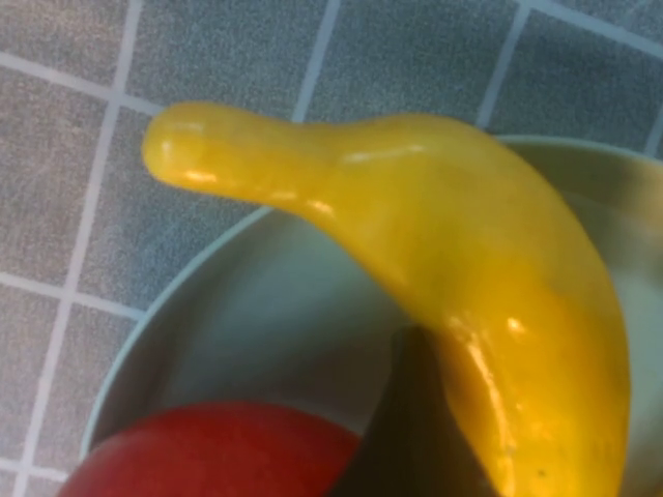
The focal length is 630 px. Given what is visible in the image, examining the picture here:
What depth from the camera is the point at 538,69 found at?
0.137 meters

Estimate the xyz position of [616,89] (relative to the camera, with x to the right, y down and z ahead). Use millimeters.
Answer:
(63, -38, 139)

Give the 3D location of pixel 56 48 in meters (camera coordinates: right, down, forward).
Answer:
(-0.057, -0.045, 0.132)

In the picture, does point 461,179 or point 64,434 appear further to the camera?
point 64,434

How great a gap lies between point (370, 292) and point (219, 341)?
0.121 feet

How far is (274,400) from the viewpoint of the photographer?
0.150 metres

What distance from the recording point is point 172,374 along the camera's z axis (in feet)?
0.480

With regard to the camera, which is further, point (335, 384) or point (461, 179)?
point (335, 384)

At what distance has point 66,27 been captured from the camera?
13.1cm

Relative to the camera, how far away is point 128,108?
0.445 feet

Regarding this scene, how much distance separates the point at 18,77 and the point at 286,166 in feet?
0.220

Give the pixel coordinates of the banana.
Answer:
[435,250]

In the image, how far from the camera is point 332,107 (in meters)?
0.137

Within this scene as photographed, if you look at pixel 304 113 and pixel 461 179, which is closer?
pixel 461 179

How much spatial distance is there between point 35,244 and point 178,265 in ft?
0.105

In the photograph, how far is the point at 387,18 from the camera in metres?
0.133

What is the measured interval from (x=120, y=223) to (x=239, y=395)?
0.159 feet

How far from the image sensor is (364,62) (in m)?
0.135
